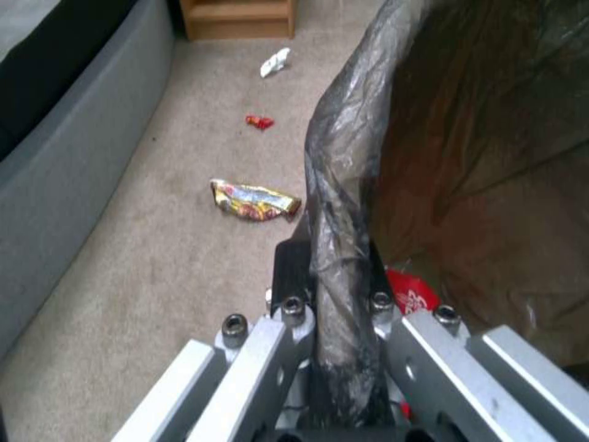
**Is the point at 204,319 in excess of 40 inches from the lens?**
No

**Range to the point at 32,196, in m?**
Roughly 0.554 metres

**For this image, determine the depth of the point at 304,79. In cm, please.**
Roughly 97.5 centimetres

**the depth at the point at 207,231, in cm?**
Roughly 67.7 centimetres

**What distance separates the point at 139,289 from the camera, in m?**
Roughly 0.611 metres

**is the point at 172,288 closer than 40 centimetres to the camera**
No

